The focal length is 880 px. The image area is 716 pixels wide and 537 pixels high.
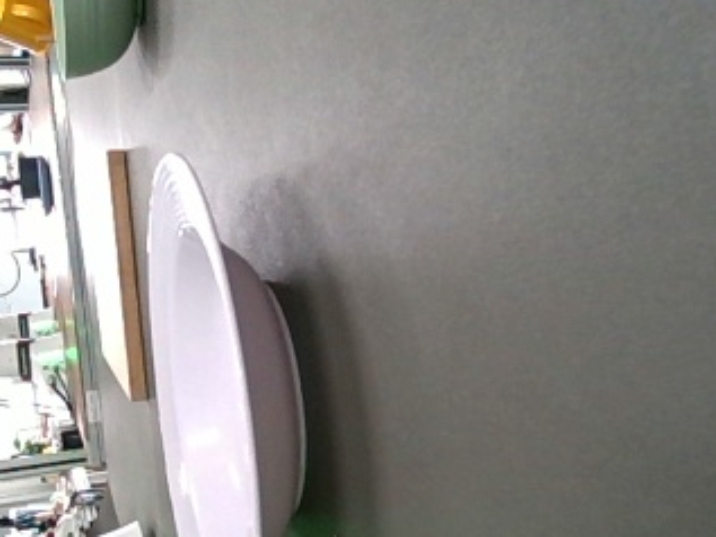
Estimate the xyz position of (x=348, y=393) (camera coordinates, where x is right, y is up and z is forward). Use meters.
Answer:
(-0.003, -0.042, 0.290)

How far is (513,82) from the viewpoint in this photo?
18.5cm

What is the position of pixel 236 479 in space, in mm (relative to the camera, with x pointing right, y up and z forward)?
(-56, -96, 390)

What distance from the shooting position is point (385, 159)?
25.0cm

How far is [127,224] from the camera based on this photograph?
0.820 metres

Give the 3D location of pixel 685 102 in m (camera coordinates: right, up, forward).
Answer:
(0.051, 0.025, 0.139)

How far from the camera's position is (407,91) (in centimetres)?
23.3

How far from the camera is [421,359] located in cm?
23.4

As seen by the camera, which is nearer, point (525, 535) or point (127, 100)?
point (525, 535)

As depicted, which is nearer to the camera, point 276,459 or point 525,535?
point 525,535

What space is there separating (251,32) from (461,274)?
0.198 meters

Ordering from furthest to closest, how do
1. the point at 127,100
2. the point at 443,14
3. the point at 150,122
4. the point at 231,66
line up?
the point at 127,100 > the point at 150,122 > the point at 231,66 > the point at 443,14

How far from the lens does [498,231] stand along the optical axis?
194 mm

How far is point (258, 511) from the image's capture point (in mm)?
275

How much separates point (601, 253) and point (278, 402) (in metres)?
0.169

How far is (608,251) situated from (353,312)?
0.131m

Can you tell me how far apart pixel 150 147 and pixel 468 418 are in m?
0.498

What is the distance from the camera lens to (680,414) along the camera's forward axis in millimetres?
142

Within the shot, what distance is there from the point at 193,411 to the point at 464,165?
0.276 meters

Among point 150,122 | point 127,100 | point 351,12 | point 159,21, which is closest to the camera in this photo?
point 351,12

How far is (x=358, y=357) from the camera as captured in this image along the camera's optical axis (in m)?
0.278

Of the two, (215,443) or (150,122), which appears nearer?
(215,443)

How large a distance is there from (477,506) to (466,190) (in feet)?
0.250
